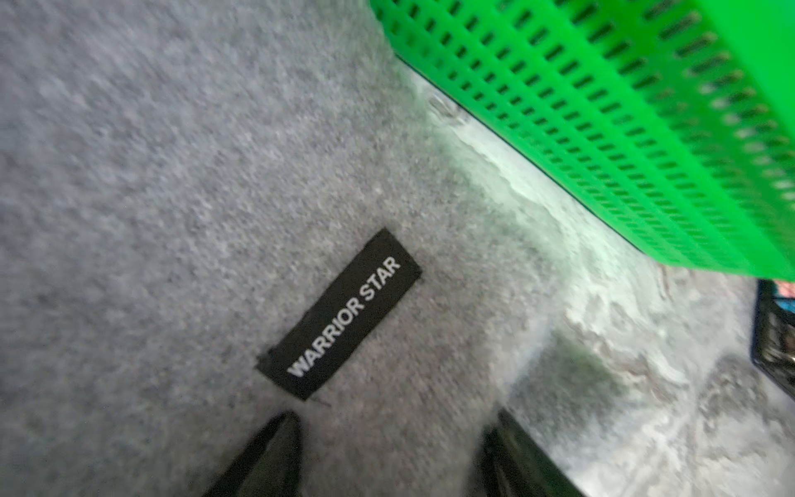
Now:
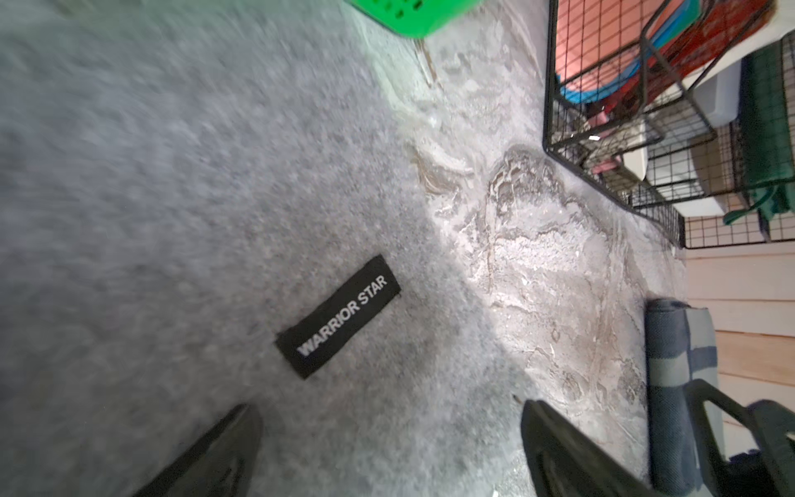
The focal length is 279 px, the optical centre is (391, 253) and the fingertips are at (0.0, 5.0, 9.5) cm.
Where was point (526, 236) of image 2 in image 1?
[728, 457]
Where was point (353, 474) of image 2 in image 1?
out of view
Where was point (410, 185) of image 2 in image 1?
[639, 397]
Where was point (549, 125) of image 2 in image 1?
[762, 336]
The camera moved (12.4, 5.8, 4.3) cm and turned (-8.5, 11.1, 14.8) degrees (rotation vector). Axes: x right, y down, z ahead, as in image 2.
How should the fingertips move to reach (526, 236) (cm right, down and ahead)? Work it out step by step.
Same point in image 1: (728, 457)
Lens distortion: small
Corrected for the turn = (728, 457) rotated by (8.5, -11.1, -14.8) degrees = (629, 308)
Parallax in x = 629 - 526 = 103 px
Pixels from centre = 629 - 391 = 238 px
Depth = (focal length × move right - pixels from centre × move ahead) / parallax = (279 × 12.4 - 238 × 4.3) / 103 = (3459.6 - 1023.4) / 103 = 2436.2 / 103 = 23.7 cm
Right of the camera = (x - centre x) × depth / focal length = (526 - 391) × 23.7 / 279 = 11.5 cm
Down from the camera = (y - centre y) × depth / focal length = (236 - 253) × 23.7 / 279 = -1.4 cm
Offset = (right, down, depth) - fingertips = (11.5, -1.4, 23.7) - (0.0, 5.0, 9.5) = (11.5, -6.4, 14.2) cm
Between the fingers? no
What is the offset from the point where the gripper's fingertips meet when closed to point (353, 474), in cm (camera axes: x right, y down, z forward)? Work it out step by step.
Same point in image 1: out of view, so can't triangulate
Depth by eye ≈ 14.2 cm
Right of the camera ≈ -1.9 cm
Down from the camera ≈ 10.5 cm
Offset = (right, down, depth) - fingertips = (-1.9, 10.5, 14.2) - (0.0, 5.0, 9.5) = (-1.9, 5.5, 4.7) cm
Between the fingers? no
